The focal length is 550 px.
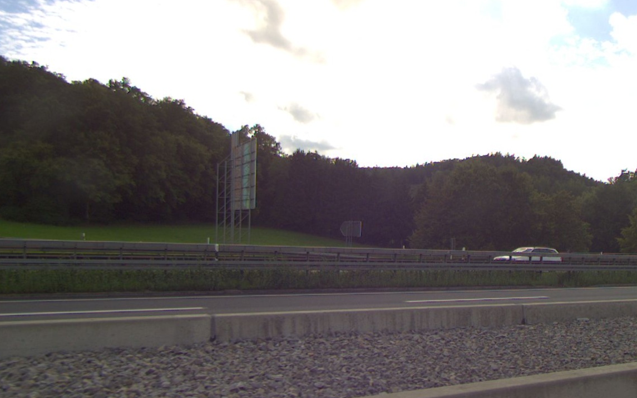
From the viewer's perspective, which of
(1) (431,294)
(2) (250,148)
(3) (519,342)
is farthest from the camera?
(2) (250,148)

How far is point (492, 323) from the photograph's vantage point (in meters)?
5.65

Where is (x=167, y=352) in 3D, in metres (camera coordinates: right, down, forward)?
(-1.11, 1.09, 4.12)

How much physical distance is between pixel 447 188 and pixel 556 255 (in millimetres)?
23064

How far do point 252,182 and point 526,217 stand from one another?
3163cm

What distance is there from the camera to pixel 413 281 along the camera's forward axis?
2217 centimetres

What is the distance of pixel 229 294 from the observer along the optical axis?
1633cm

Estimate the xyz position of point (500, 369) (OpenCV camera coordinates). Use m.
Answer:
(1.31, 1.17, 3.74)

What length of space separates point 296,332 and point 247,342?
484mm

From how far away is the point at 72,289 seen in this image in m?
17.0

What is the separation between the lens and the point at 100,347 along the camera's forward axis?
13.5ft

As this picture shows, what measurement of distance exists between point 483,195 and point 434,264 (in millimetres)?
33178

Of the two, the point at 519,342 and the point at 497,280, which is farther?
the point at 497,280

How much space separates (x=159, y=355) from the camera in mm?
3952

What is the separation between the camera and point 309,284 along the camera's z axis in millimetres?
20137

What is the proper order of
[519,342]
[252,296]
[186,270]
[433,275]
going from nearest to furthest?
[519,342] → [252,296] → [186,270] → [433,275]

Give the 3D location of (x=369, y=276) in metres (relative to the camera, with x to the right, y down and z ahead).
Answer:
(2.06, 2.95, 21.52)

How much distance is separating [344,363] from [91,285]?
1528cm

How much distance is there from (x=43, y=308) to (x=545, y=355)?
11486mm

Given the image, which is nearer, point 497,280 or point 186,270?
point 186,270

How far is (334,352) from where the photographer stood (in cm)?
421

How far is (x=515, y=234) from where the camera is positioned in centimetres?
5770

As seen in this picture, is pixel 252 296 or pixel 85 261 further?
pixel 85 261
